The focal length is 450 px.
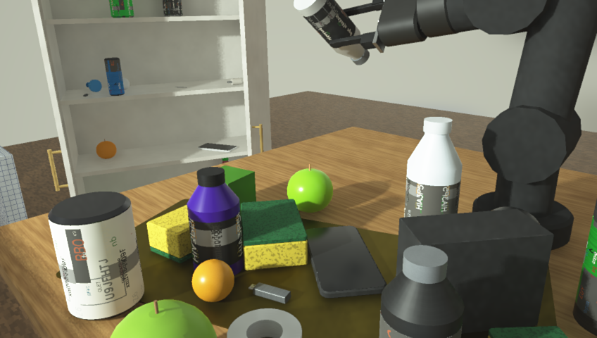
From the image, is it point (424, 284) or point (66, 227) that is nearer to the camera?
point (424, 284)

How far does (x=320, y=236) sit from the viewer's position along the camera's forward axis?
0.580 m

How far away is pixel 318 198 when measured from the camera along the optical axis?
0.643 m

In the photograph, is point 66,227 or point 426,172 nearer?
point 66,227

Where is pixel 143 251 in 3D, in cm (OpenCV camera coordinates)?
(-19.6, 10.4, 56.9)

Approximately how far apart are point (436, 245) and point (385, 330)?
0.302 feet

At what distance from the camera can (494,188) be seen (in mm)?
751

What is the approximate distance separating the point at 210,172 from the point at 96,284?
0.507ft

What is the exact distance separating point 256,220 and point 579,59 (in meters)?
0.409

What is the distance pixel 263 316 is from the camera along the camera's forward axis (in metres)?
0.413

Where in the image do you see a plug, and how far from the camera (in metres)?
(271, 292), 0.466 metres

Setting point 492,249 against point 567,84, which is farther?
point 567,84

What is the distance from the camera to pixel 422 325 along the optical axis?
0.301 metres

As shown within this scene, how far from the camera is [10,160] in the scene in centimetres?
197.4

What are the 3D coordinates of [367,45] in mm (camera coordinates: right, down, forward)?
(99, -176, 642)

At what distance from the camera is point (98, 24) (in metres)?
1.789

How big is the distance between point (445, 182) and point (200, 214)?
26.7cm

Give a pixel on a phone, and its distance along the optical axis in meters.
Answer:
[343,263], 0.518 meters

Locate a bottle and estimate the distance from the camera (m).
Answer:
[215, 220], 0.482 m

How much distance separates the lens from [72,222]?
0.404 m
